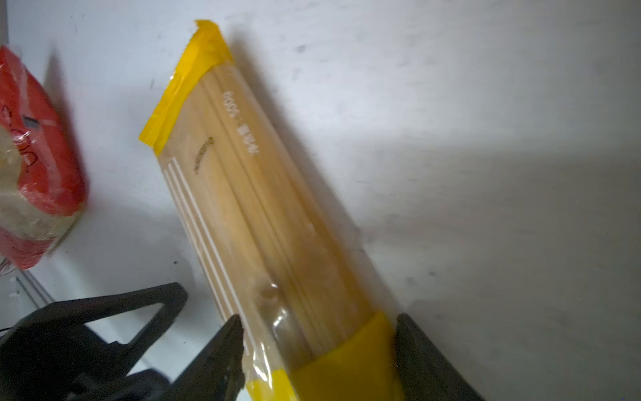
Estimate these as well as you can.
Q1. Could you estimate how far the spot at pixel column 509, row 124 is from the camera? (in cm) Round it.
A1. Depth: 7 centimetres.

Q2. Could you estimate how far the spot at pixel column 279, row 369 is from the camera? (in cm) Round it.
A2. Depth: 9 centimetres.

Q3. Could you estimate how far the spot at pixel column 357, row 23 is from the camera? (in cm) Round it.
A3. Depth: 9 centimetres.

Q4. Could you estimate how far the spot at pixel column 260, row 232 is from the camera? (in cm) Round it.
A4. Depth: 10 centimetres.

Q5. Could you estimate how far the spot at pixel column 431, row 110 is from the camera? (in cm) Round it.
A5. Depth: 8 centimetres.

